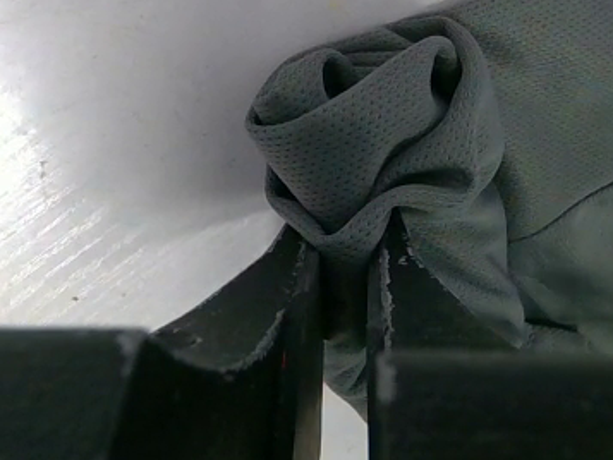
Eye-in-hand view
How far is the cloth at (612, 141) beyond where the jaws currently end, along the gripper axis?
Still 1.4 in.
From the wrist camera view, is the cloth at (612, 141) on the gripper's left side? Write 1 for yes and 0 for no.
0
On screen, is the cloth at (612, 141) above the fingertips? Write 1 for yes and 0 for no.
1.
